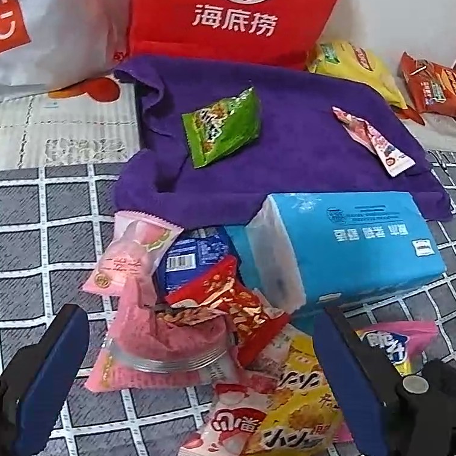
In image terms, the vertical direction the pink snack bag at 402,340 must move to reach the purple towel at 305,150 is up.
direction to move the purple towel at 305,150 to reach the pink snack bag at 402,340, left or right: right
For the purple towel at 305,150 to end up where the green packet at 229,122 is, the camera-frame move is 0.088m left, 0.013m up and 0.062m back.
